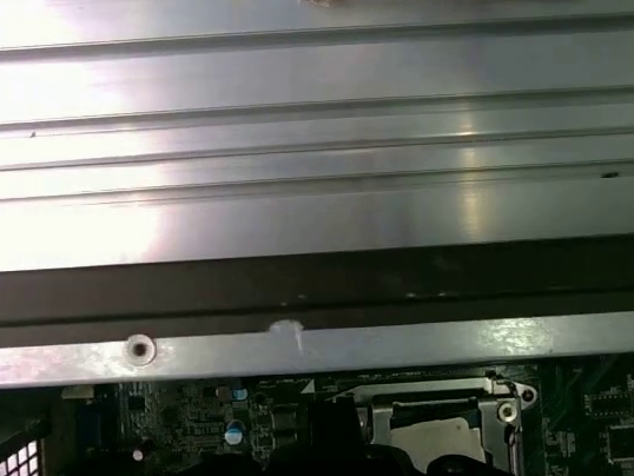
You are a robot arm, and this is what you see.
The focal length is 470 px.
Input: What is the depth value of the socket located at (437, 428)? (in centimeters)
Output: Roughly 21.3 centimeters
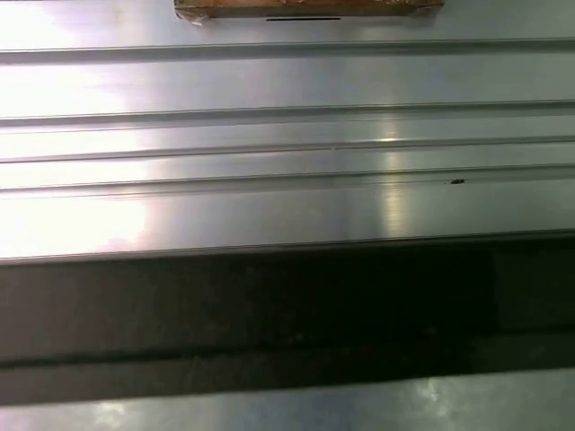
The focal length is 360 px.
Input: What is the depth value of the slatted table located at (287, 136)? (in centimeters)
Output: Roughly 21.3 centimeters
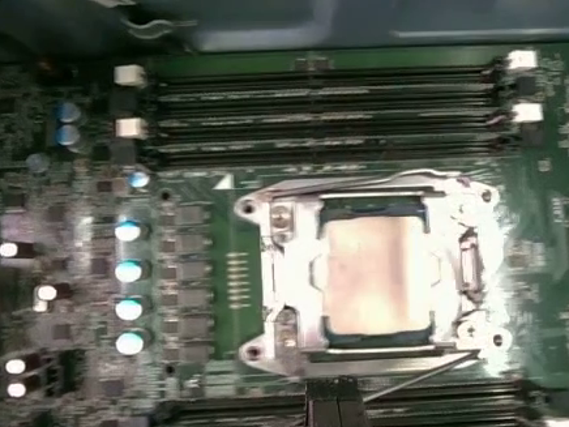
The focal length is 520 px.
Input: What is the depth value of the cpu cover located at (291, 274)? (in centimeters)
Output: Roughly 19.5 centimeters
